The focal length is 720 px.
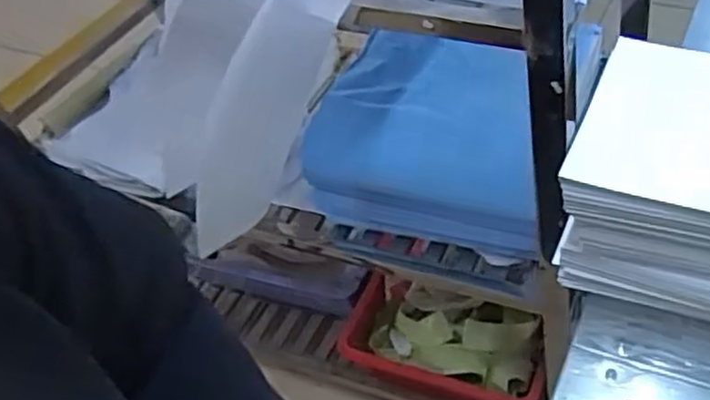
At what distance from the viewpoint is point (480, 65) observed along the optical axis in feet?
3.148

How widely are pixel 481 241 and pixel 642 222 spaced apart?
16.03 inches

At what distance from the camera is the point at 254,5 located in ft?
2.432

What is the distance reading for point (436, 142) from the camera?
3.063ft

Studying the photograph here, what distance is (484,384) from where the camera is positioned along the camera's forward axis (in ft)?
3.955

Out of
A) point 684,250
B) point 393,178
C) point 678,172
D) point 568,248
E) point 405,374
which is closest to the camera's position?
point 684,250

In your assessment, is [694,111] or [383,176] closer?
[694,111]

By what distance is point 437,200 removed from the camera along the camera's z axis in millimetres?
926

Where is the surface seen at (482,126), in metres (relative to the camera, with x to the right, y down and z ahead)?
(0.166, -0.096, 0.926)

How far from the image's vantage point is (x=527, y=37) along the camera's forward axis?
0.633 m

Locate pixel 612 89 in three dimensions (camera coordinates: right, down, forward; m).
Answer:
(0.265, -0.114, 0.712)

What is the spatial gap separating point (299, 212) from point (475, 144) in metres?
0.346

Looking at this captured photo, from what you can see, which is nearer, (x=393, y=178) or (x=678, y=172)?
(x=678, y=172)

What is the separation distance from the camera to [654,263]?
61.4 centimetres

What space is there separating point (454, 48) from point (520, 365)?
0.559 meters

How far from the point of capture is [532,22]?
0.616m

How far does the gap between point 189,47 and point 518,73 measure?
0.407m

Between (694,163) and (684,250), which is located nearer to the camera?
(684,250)

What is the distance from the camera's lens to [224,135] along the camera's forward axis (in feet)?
2.805

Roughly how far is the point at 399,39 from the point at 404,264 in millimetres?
323

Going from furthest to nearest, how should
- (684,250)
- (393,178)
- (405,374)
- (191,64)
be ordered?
(405,374) > (393,178) > (191,64) > (684,250)

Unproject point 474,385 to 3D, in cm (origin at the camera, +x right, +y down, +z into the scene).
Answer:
(20.1, 30.6, 121.0)

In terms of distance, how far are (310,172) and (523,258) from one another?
1.038 feet
